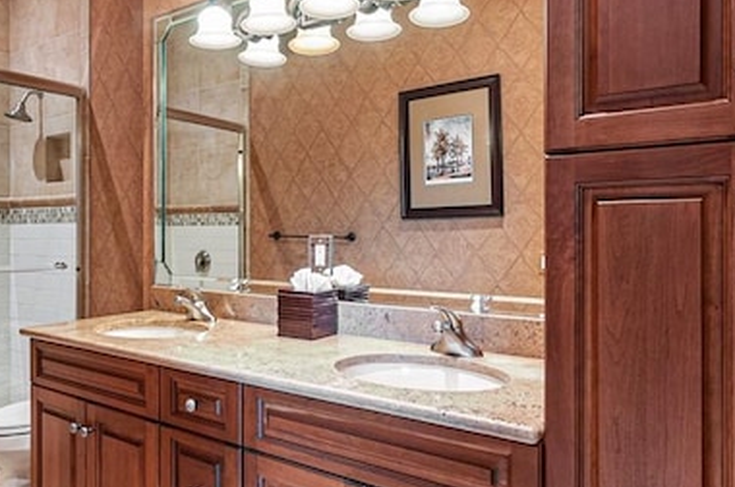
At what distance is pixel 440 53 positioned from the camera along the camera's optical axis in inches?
69.3

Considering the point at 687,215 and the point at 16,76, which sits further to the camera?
the point at 16,76

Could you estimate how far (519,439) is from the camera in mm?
1049

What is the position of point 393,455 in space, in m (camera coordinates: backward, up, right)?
(-1.17, -0.41, 0.05)

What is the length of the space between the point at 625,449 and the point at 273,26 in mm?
1586

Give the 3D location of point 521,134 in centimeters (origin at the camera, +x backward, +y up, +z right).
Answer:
(-164, 28, 39)

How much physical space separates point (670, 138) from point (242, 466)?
108 cm

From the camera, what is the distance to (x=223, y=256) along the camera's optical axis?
7.34 feet

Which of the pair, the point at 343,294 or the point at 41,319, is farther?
the point at 41,319

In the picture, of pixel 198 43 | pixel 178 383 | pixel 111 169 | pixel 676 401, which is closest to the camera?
pixel 676 401

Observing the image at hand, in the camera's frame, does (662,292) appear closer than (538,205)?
Yes

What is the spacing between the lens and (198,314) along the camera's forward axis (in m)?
2.13

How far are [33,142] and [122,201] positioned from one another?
2.14 feet

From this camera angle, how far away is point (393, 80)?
1.84 metres

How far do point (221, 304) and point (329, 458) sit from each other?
1.10 m

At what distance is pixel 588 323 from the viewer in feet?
3.34

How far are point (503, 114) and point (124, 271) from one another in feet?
5.69

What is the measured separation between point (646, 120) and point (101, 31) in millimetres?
2480

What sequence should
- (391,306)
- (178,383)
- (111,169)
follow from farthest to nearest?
(111,169), (391,306), (178,383)

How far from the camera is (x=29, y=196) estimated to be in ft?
9.34

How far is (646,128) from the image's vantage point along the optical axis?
0.98 m

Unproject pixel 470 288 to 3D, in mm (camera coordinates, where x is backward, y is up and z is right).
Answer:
(-1701, -127, 278)

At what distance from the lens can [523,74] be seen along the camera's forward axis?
5.34 feet
